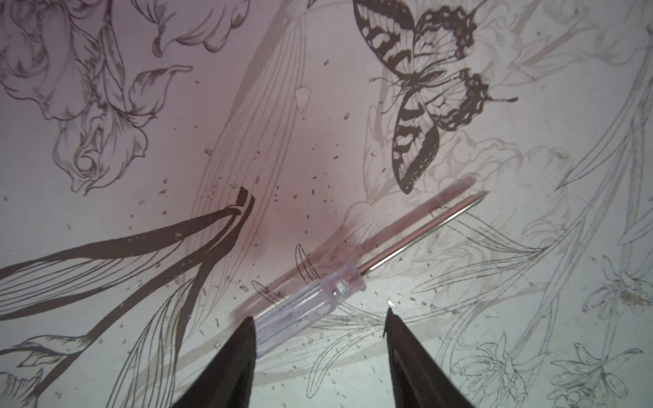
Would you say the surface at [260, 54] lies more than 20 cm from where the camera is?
no

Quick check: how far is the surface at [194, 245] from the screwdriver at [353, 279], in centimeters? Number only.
8.5

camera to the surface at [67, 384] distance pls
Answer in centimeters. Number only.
13.3

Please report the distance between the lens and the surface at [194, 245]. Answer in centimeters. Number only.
12.1

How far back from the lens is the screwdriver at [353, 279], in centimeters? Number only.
12.2

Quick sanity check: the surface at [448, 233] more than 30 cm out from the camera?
no

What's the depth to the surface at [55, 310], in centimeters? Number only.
12.7

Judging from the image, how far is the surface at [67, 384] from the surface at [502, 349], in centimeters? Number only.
24.8

